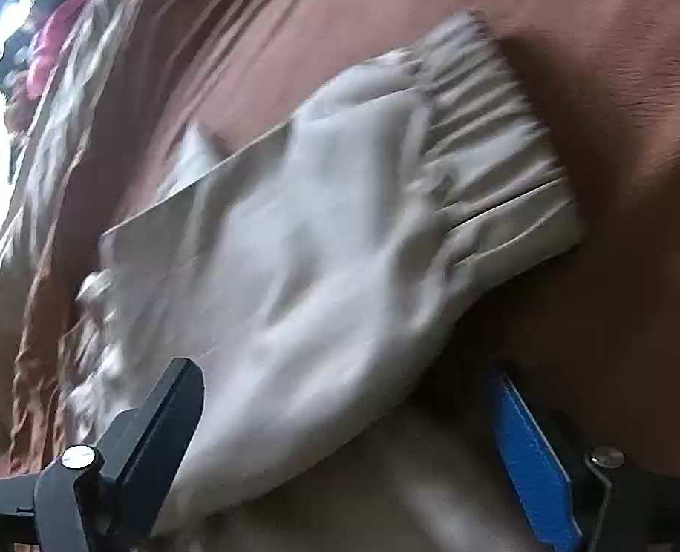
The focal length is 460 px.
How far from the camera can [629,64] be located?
12.8 cm

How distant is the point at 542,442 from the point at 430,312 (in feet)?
0.14

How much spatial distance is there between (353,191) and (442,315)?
0.166ft

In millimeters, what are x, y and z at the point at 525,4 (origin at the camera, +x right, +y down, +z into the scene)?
(82, -118, 169)

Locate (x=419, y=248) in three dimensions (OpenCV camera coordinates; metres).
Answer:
(0.020, -0.007, 0.118)

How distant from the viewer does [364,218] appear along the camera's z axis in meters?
0.13

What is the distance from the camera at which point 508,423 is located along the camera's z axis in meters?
0.09

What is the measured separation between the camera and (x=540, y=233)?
107mm

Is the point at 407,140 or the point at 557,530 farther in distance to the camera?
the point at 407,140

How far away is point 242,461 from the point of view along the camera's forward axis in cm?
12.8

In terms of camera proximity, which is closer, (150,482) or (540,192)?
(150,482)

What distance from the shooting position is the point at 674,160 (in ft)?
0.36

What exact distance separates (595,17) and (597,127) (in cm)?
5.2

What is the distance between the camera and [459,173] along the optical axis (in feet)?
0.40

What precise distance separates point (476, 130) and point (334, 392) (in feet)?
0.26

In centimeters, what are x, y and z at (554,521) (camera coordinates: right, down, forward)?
(3.6, 4.2, 6.5)

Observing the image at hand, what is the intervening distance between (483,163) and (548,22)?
97 mm

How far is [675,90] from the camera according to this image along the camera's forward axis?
4.45 inches

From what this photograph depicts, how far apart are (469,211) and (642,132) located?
2.75 inches

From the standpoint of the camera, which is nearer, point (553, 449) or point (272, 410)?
point (553, 449)

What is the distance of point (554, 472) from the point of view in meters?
0.07
